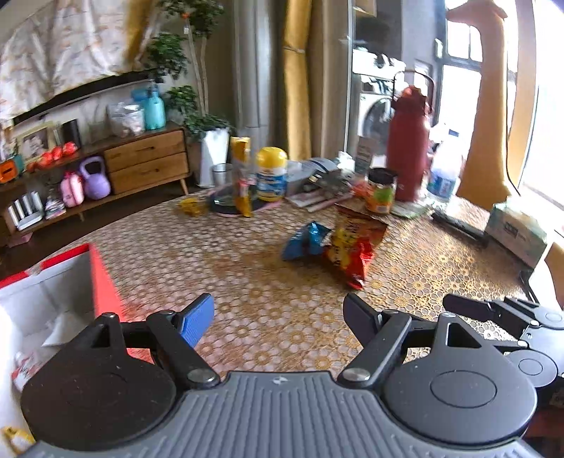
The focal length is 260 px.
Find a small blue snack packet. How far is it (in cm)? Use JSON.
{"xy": [305, 241], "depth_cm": 38.9}
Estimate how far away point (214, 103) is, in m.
1.578
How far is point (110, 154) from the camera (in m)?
1.239
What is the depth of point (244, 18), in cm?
118.7
